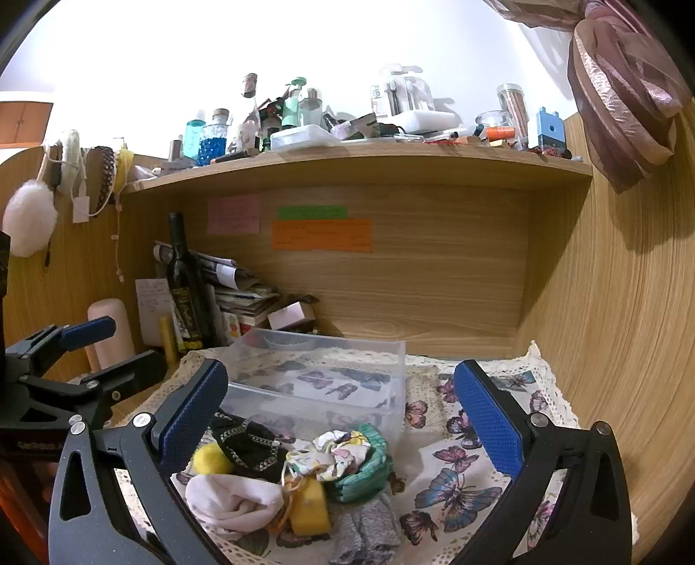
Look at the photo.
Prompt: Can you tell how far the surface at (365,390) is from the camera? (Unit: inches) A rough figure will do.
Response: 16 inches

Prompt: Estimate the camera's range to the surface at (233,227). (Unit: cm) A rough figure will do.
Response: 56 centimeters

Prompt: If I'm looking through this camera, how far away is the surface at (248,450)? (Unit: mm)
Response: 208 millimeters

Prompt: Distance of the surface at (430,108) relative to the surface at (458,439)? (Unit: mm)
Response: 527 millimeters

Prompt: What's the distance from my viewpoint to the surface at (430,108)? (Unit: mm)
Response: 385 millimeters

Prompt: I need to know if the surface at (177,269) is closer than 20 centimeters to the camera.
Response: No

